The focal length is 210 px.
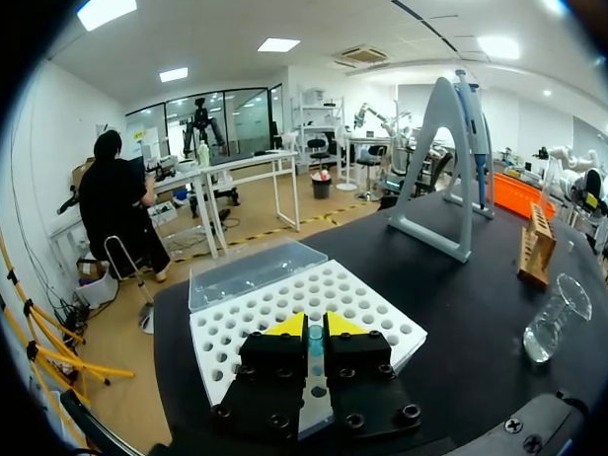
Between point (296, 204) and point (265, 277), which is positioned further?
point (296, 204)

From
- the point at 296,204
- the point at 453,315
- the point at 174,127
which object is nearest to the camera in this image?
the point at 453,315

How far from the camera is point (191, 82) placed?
11.993ft

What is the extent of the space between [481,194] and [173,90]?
20.029 ft

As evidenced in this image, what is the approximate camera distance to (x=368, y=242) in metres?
0.329

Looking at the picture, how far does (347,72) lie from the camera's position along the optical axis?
4.246 meters

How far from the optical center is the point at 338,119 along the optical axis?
460.9 centimetres

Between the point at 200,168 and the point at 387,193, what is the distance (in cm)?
245.4

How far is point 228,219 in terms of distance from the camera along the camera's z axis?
2.417 m

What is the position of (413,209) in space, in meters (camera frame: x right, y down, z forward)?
(0.254, -0.044, 0.442)

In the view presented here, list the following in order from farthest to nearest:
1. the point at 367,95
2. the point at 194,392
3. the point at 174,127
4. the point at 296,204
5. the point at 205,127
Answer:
the point at 367,95
the point at 174,127
the point at 205,127
the point at 296,204
the point at 194,392

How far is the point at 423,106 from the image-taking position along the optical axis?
14.674ft

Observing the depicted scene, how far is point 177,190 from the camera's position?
3185mm

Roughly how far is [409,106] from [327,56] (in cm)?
305.7

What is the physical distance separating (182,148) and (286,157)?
441.7 cm

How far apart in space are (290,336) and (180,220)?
3009 mm

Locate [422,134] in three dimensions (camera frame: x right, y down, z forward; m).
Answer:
(0.180, -0.146, 0.262)

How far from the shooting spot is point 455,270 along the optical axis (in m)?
0.241

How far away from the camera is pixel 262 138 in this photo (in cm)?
548.9

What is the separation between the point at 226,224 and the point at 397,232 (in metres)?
2.210

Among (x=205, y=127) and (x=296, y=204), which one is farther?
(x=205, y=127)

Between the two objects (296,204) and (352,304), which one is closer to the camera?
(352,304)

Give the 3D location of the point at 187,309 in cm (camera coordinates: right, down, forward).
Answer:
(-14.4, 9.8, 21.4)
